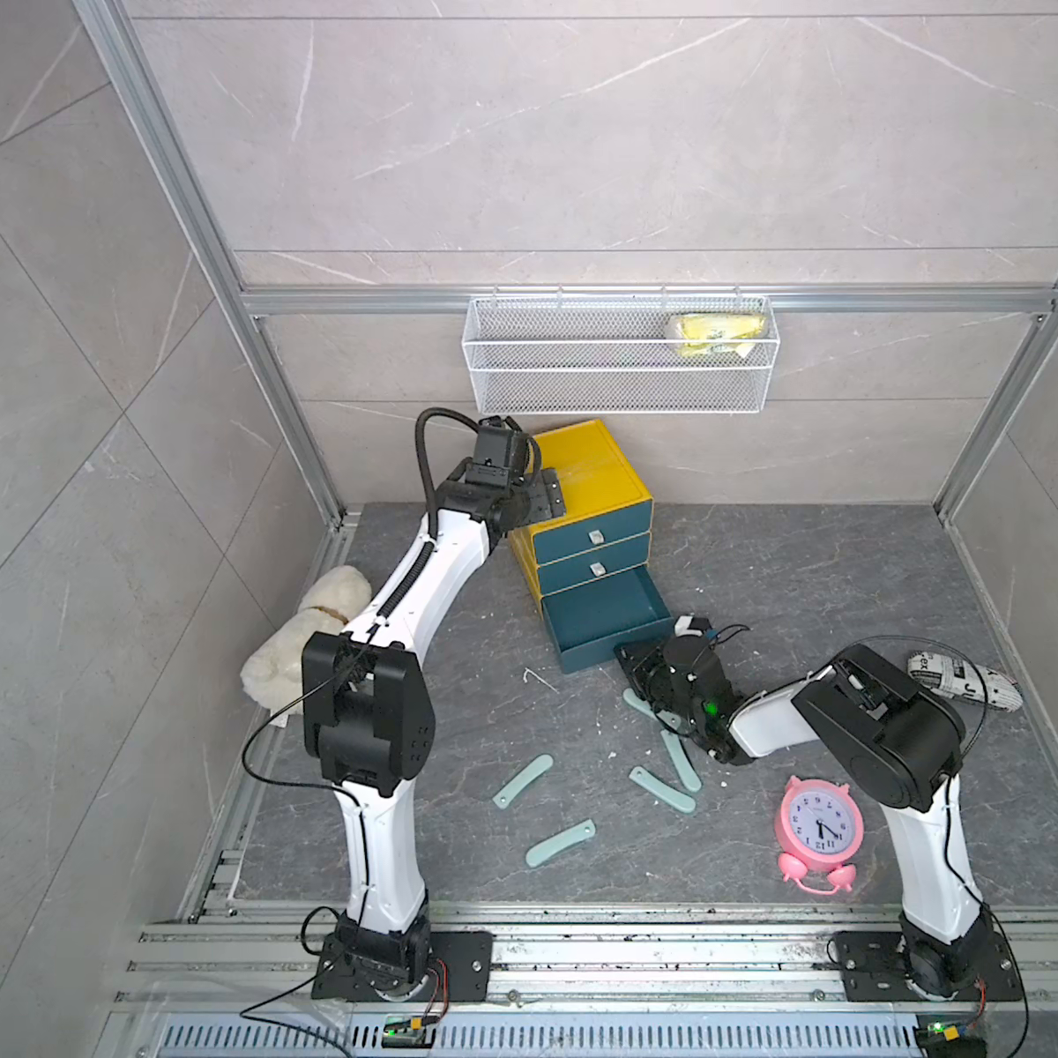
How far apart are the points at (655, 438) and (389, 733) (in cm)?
78.0
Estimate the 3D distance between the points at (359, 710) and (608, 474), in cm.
54.0
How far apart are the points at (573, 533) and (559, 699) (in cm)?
26.2
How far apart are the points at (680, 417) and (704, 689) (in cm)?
52.4
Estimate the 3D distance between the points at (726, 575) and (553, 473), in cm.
40.7
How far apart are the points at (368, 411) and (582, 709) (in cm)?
62.5
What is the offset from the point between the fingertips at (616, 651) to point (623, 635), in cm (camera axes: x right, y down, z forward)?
1.0, -2.7, -2.6
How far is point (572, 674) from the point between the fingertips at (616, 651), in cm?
7.9
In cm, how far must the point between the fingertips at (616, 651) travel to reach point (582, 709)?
10.2
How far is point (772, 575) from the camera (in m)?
1.134
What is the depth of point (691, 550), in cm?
116.7
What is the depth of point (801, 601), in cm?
109.3
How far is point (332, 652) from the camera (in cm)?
52.3
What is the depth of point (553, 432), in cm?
102.6
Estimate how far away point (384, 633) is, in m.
0.540
